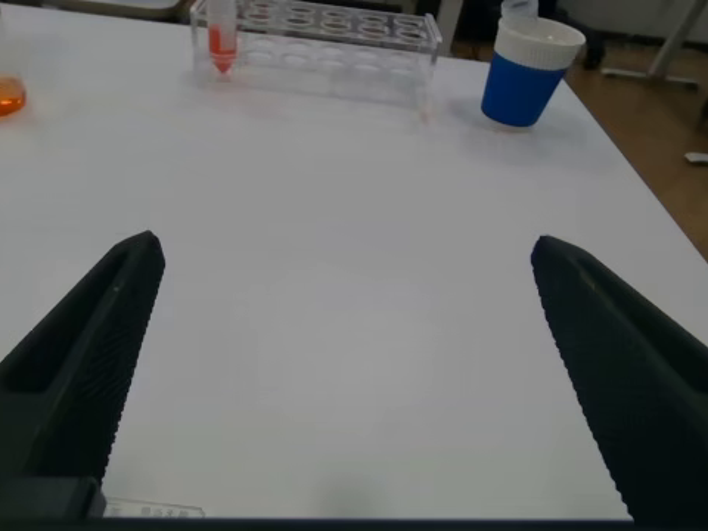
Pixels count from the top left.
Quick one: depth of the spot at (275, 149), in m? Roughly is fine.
0.42 metres
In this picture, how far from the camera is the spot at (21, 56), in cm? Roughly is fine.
49 centimetres
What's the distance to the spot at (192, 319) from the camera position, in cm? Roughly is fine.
28 centimetres
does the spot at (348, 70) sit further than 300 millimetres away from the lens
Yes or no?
Yes
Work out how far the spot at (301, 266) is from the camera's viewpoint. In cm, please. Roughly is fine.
32 centimetres
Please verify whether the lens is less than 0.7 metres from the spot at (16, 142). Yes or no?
Yes
